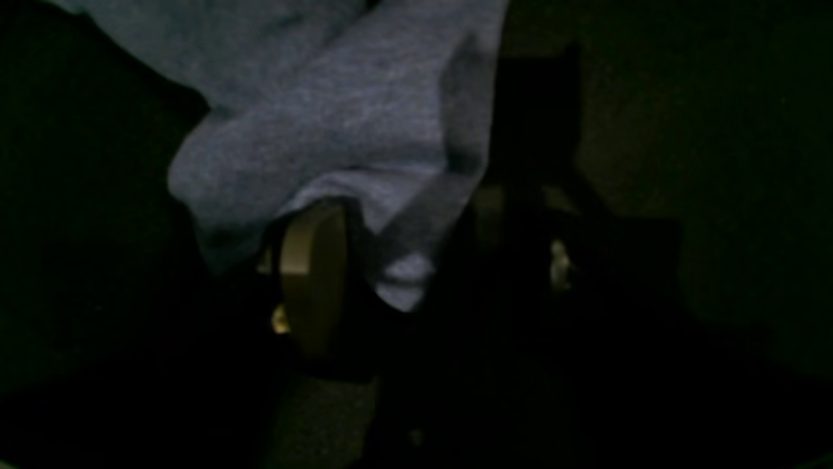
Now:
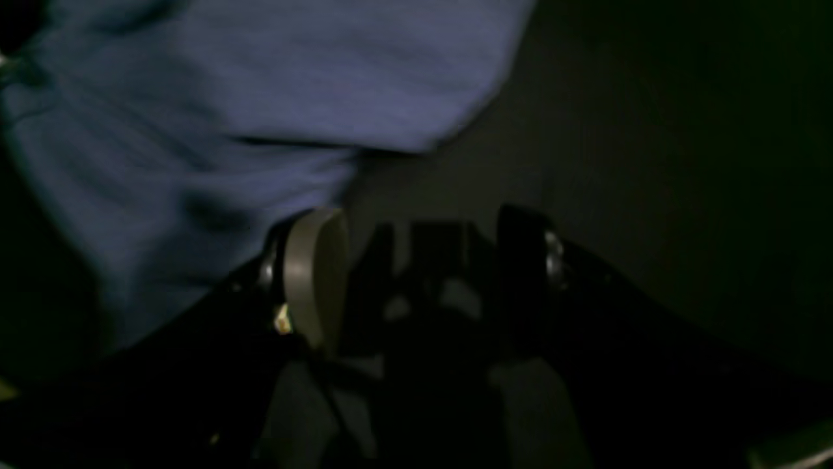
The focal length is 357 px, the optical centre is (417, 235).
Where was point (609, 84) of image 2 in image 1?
out of view
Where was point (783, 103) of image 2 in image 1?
out of view
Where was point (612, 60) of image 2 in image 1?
out of view
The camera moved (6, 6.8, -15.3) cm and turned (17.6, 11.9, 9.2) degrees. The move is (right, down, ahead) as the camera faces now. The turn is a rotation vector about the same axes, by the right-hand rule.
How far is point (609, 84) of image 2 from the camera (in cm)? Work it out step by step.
Match in image 1: out of view, so can't triangulate
Depth ~ 28.4 cm
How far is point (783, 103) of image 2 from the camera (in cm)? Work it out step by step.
Match in image 1: out of view, so can't triangulate
Depth ~ 28.0 cm
